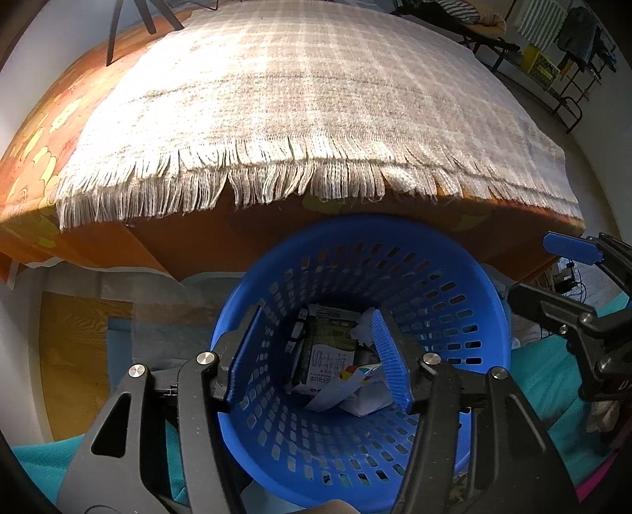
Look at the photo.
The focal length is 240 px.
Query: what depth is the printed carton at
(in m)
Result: 0.321 meters
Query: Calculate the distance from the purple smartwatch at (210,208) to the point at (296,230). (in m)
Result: Not found
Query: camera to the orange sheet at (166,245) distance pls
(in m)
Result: 0.180 meters
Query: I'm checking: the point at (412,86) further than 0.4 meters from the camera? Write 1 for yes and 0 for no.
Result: 0
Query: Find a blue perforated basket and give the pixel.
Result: (466,285)
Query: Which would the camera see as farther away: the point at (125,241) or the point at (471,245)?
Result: The point at (471,245)
